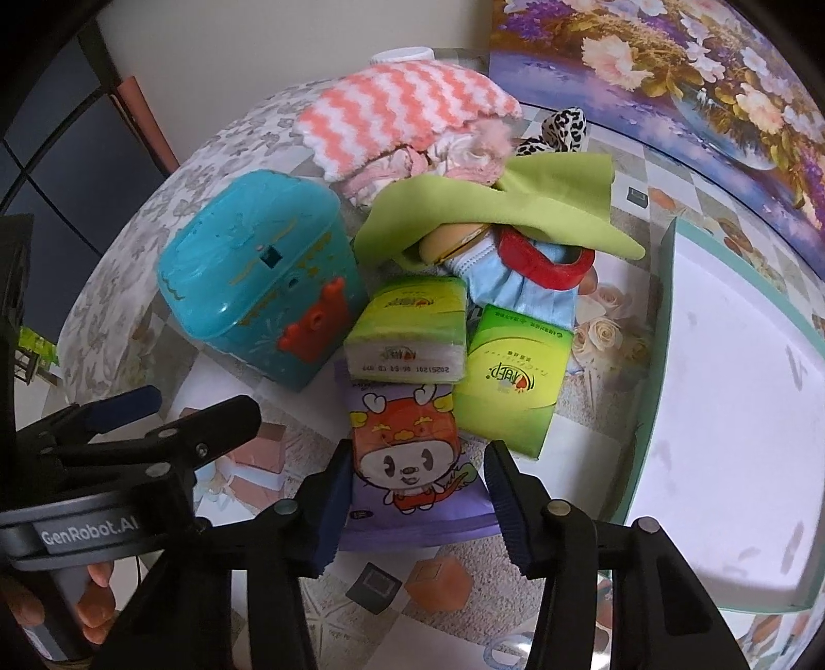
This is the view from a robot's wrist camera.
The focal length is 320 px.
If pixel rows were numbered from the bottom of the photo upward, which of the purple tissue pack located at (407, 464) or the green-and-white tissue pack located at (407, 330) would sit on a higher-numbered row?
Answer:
The green-and-white tissue pack.
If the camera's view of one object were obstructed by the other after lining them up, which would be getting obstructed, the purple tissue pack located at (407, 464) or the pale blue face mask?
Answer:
The pale blue face mask.
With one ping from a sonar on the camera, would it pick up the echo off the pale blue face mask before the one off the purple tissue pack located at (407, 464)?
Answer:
No.
